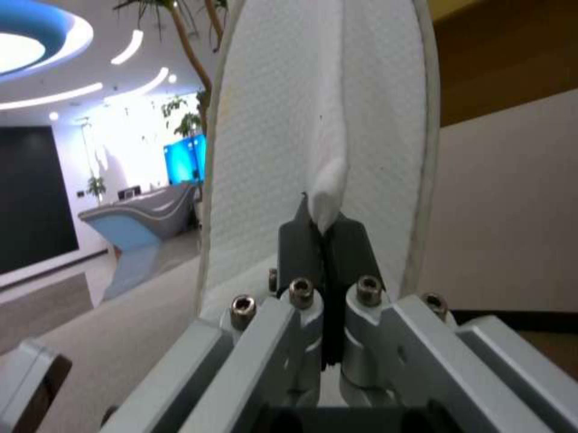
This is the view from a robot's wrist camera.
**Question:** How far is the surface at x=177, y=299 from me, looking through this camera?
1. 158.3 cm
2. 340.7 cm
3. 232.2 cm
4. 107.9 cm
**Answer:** 3

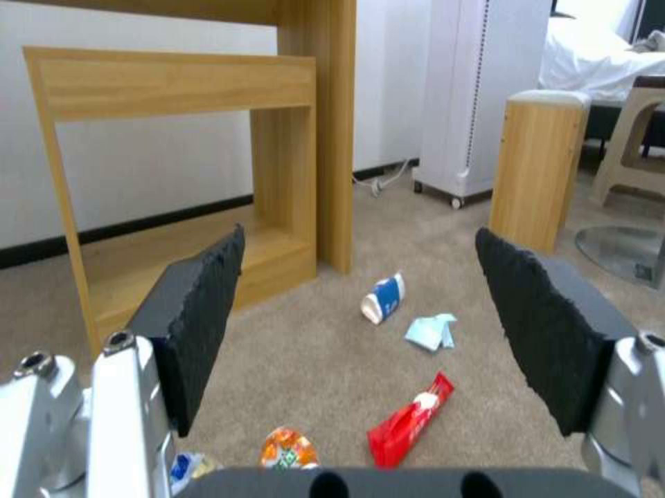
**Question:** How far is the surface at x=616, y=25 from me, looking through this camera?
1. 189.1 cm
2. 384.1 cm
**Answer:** 2

